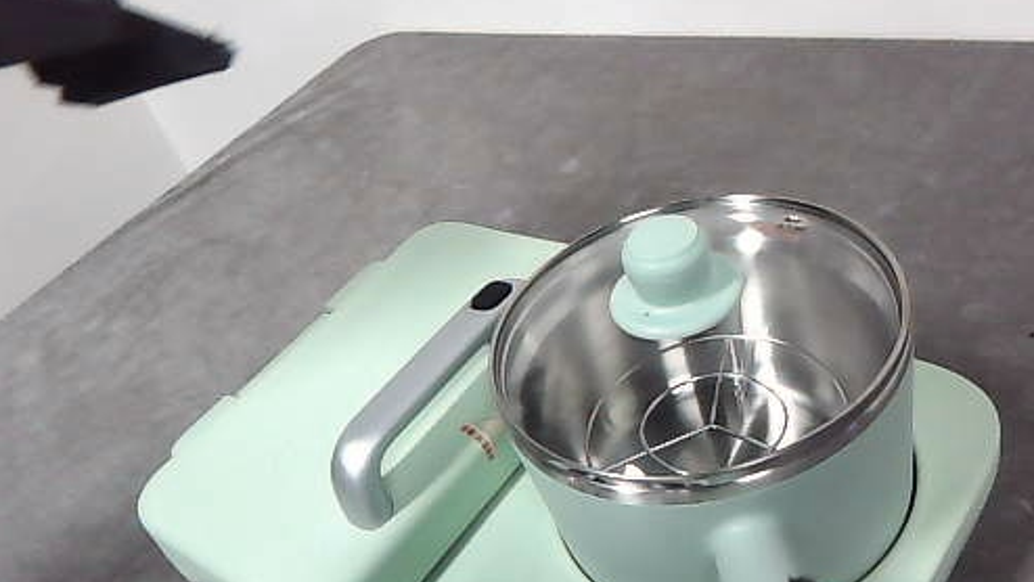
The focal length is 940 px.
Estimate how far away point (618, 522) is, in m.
0.33
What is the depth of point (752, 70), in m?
0.76
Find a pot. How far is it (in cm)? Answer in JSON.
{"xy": [702, 367], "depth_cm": 38.5}
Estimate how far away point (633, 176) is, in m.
0.71
